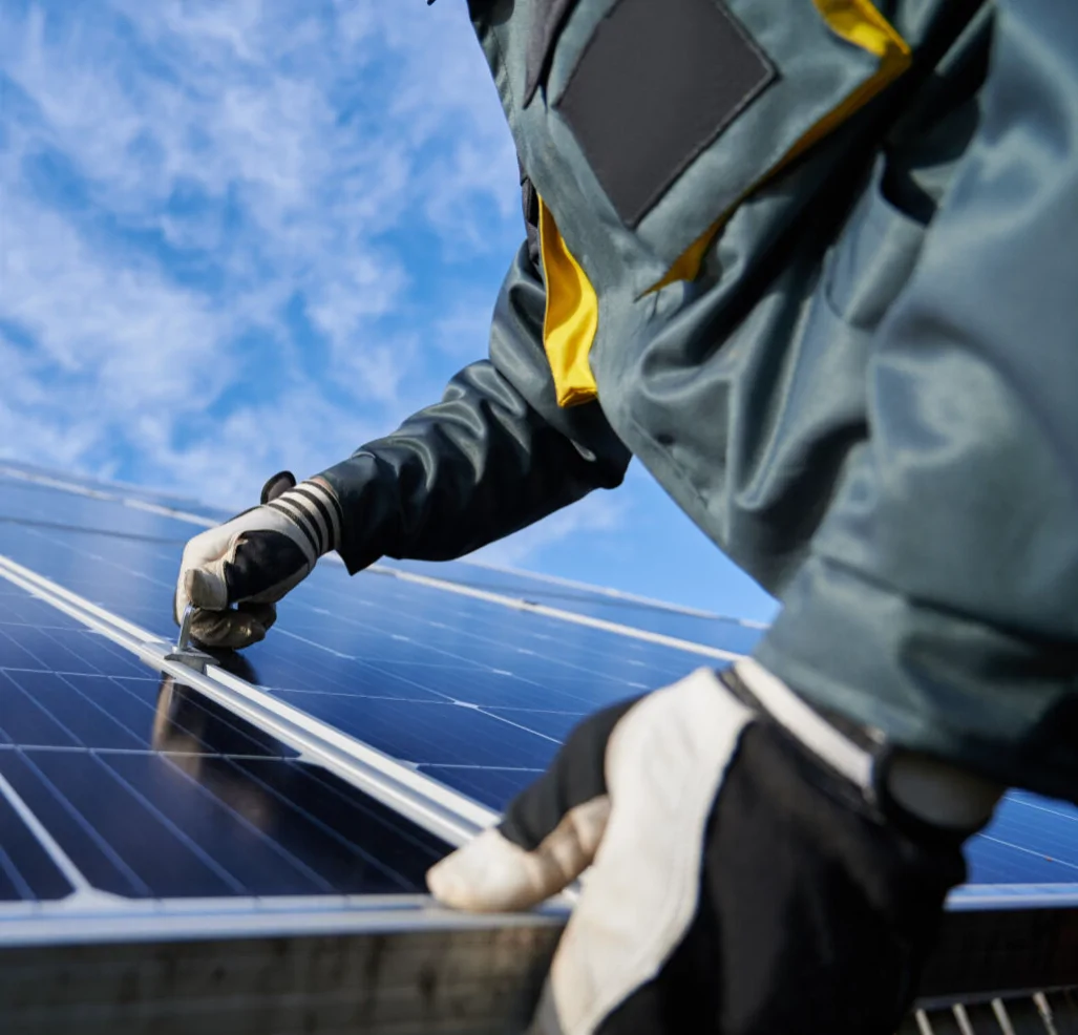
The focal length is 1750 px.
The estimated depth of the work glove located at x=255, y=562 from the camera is 1.71 m.
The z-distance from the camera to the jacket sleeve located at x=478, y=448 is 1.76 m.
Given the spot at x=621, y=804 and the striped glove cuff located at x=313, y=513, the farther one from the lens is the striped glove cuff located at x=313, y=513.
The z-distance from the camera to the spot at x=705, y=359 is 1.27 m.
